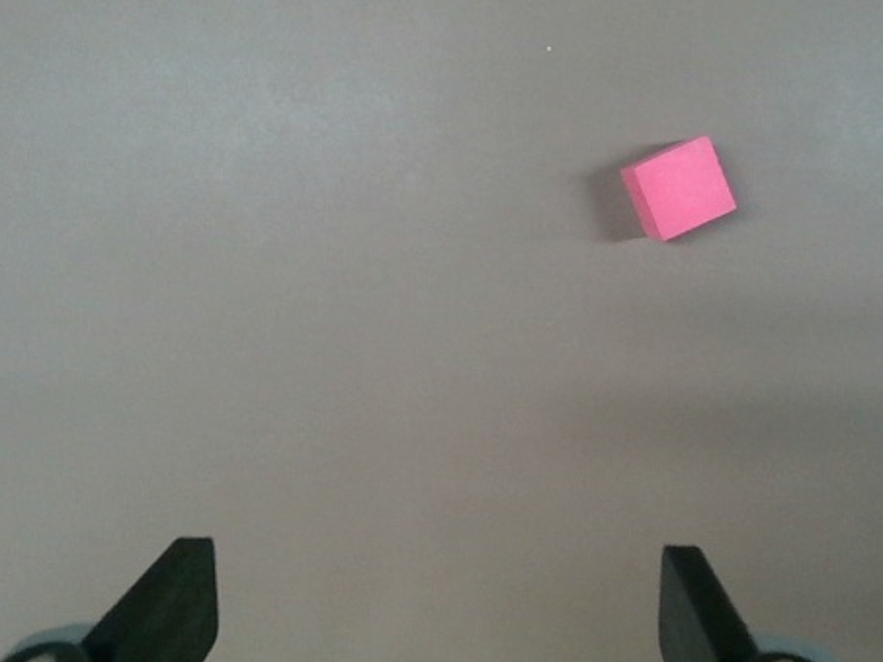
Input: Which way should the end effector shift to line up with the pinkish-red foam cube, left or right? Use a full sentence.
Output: Relative to the gripper, the pinkish-red foam cube is on the right.
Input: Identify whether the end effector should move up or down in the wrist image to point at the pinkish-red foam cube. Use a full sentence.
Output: The gripper, to aim squarely at the pinkish-red foam cube, must move in the image up.
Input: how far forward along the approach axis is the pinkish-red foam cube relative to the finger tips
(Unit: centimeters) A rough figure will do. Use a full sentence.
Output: The along-axis distance from the fingertips to the pinkish-red foam cube works out to 40 centimeters.
